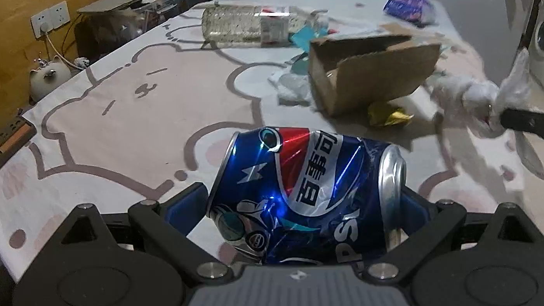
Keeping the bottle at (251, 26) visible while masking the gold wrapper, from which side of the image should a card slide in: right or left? right
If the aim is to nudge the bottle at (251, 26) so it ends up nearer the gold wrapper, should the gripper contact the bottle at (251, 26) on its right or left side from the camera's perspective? left
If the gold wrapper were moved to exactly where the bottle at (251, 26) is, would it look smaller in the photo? yes
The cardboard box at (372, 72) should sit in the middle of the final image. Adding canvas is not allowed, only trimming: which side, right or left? left
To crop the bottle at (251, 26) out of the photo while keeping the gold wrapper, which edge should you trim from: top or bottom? top
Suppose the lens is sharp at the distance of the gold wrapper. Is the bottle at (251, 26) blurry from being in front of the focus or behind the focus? behind the focus
